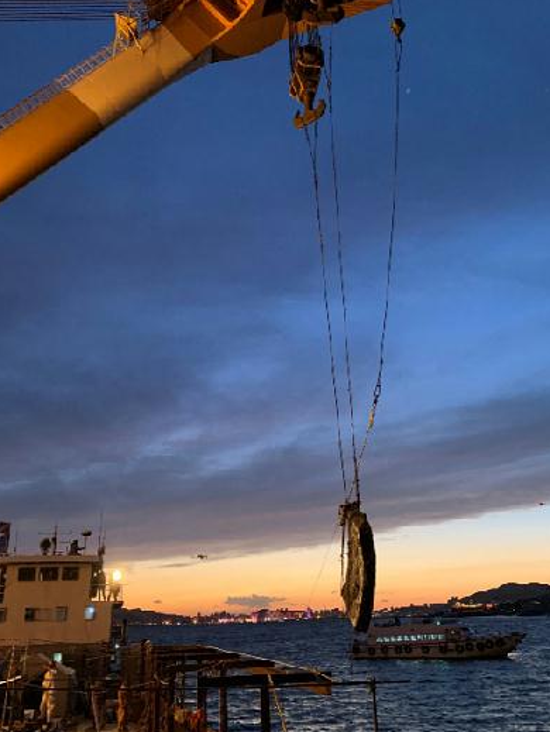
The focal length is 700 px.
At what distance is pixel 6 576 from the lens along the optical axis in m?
38.9

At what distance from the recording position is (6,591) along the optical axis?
3822 centimetres

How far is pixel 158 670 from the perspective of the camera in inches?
831

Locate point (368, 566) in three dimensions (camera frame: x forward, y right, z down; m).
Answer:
(10.03, 1.33, 2.82)

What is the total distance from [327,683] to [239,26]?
15.0m

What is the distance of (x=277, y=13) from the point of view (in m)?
16.0

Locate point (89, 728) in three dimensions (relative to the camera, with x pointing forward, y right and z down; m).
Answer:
(27.96, -7.20, 14.02)

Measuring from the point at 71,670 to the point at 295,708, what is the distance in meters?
34.2

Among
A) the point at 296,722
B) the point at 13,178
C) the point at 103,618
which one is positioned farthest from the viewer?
the point at 296,722

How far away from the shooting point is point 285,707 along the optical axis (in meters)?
59.5

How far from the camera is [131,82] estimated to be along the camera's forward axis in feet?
55.4

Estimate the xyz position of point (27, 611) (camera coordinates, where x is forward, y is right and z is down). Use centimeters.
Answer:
(3783, -1311, 1294)

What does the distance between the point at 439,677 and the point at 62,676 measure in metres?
63.6

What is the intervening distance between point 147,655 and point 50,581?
10510 millimetres

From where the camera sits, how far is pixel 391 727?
51052mm

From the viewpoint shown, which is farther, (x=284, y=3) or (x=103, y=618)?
(x=103, y=618)

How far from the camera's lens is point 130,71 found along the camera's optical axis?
55.5ft

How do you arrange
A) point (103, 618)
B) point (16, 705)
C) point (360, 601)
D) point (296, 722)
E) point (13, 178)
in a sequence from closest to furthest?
1. point (360, 601)
2. point (13, 178)
3. point (16, 705)
4. point (103, 618)
5. point (296, 722)

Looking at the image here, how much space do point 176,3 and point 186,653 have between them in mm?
20215

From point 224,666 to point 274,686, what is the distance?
2.12 m

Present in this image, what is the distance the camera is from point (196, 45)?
57.2 feet

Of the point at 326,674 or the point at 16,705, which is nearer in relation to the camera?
the point at 326,674

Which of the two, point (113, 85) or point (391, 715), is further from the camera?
point (391, 715)
